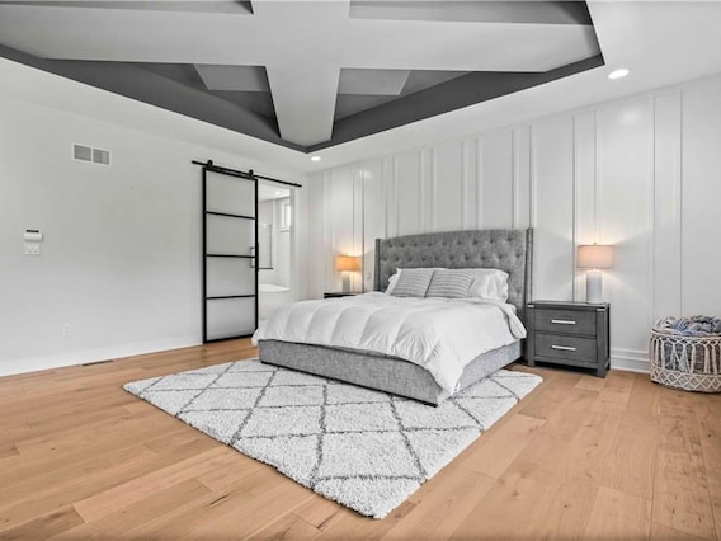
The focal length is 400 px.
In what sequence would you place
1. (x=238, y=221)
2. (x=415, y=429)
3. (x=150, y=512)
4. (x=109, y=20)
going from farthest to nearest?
(x=238, y=221), (x=109, y=20), (x=415, y=429), (x=150, y=512)

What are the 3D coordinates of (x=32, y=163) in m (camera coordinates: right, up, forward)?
(-3.08, 1.01, 3.63)

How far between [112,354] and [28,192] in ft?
5.82

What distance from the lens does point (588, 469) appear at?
188 cm

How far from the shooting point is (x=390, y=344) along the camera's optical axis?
9.09ft

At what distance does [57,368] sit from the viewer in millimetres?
3667

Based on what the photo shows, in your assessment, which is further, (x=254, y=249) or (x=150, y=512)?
(x=254, y=249)

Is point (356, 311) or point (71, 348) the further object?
point (71, 348)

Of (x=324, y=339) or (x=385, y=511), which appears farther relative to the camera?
(x=324, y=339)

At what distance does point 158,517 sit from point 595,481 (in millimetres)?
1789

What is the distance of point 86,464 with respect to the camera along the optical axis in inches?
73.0

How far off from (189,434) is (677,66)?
4.38 metres

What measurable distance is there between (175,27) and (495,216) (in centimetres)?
349

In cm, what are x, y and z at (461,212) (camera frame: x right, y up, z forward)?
(117, 68, 477)

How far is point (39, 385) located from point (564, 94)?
5126mm

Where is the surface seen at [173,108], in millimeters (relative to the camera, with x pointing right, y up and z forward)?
(-1885, 1626, 3948)

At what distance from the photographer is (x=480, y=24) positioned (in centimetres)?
291

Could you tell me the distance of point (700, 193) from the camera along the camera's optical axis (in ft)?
11.4

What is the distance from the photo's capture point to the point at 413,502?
1589mm

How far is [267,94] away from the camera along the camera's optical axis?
4.47 metres

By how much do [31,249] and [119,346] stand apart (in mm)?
1273

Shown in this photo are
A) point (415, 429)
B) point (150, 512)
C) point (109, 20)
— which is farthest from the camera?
point (109, 20)

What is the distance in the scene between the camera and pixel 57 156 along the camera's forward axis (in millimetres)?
3797
